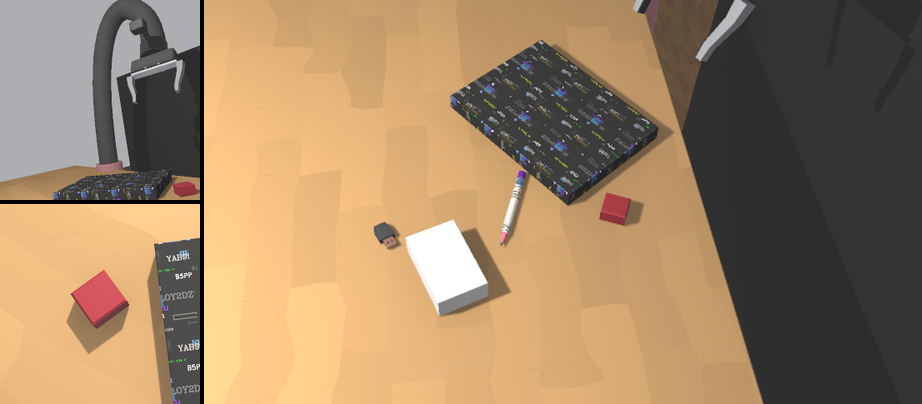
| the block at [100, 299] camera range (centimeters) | 33.2 |
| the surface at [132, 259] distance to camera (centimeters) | 35.3 |
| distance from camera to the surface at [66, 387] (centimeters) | 34.3 |
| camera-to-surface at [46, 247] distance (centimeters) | 36.7 |
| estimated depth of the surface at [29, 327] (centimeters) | 35.7 |
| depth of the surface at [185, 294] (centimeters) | 31.7 |
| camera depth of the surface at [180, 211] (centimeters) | 35.4 |
